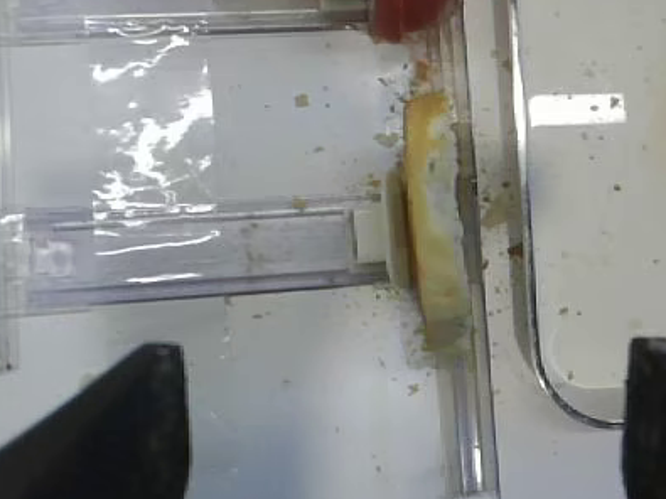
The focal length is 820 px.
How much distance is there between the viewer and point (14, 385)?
0.32m

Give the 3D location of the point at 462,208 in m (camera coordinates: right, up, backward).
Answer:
(0.051, 0.016, -0.321)

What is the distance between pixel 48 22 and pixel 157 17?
0.04 m

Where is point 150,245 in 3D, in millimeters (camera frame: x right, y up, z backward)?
(-68, 2, -320)

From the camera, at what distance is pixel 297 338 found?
320 mm

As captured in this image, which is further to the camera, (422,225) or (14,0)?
(14,0)

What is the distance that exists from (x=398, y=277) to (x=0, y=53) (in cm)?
17.5

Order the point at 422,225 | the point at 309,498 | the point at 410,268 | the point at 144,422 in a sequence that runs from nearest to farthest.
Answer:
the point at 144,422
the point at 422,225
the point at 410,268
the point at 309,498

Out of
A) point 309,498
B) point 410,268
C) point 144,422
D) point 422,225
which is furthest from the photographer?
point 309,498

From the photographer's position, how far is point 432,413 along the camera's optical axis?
1.053 feet

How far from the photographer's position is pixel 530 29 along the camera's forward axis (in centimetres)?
32.5

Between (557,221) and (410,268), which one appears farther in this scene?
(557,221)

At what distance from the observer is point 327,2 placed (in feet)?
1.04

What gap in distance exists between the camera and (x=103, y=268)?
1.047 feet

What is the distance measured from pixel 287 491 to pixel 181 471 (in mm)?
206

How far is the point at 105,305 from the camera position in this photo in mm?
319

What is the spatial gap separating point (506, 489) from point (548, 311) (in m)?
0.07

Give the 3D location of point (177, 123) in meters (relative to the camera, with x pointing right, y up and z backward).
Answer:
(-0.059, 0.048, -0.322)

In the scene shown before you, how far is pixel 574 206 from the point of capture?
32.2 cm

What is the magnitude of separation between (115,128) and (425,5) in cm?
12.7

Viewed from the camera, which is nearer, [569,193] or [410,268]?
[410,268]

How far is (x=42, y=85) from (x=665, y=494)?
280 millimetres

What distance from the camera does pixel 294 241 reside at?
0.32 meters
